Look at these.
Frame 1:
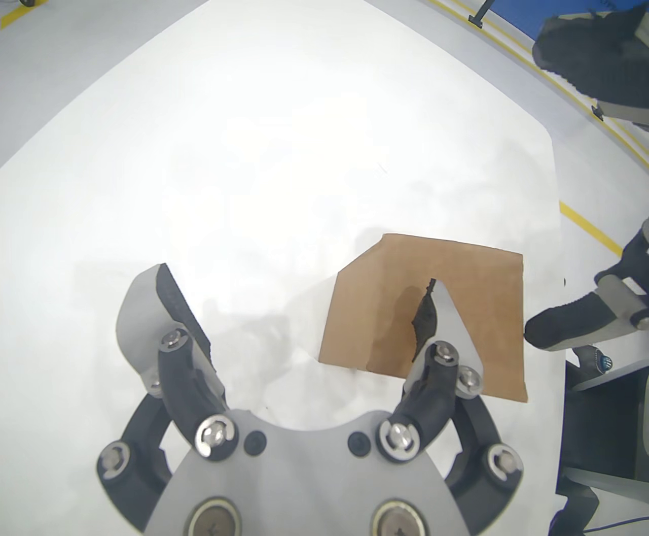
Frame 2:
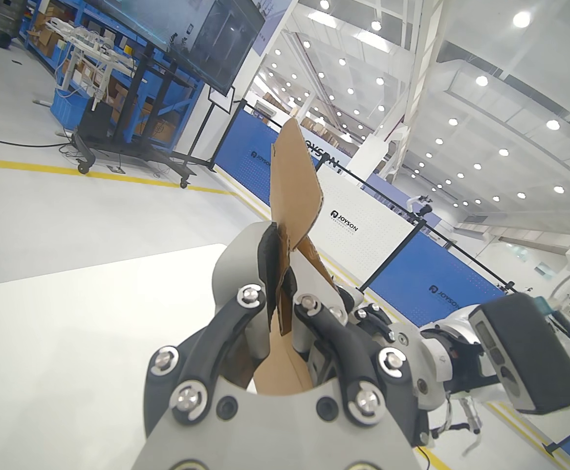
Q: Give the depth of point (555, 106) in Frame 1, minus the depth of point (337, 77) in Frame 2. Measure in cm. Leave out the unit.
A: -384.0
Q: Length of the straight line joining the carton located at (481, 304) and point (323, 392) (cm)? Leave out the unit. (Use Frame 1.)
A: 12.8
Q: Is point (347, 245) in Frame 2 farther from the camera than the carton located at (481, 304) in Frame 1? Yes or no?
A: yes
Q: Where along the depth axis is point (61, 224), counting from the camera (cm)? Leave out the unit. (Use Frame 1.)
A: 17.0
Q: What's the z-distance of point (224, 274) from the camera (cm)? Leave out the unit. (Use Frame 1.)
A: 19.4
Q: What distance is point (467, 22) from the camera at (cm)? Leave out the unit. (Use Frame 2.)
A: 264.1
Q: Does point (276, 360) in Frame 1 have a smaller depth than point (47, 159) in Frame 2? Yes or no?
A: yes
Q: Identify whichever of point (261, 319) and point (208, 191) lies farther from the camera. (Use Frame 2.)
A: point (208, 191)
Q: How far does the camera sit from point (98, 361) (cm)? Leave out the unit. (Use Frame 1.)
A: 15.4
